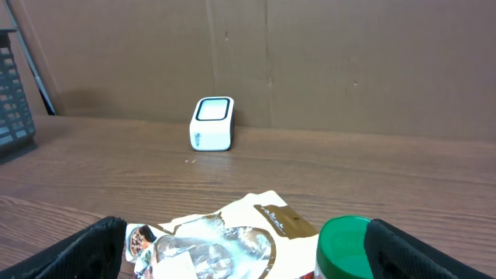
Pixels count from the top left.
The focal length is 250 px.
What lateral correction lines the TCP up with the green-lidded jar?
[A] left 0.076m
[B] right 0.076m
B
Compute the distance along the gripper's forward axis from the finger tips to the green-lidded jar.
[A] 0.071m
[B] 0.118m
[C] 0.043m
[D] 0.026m
A
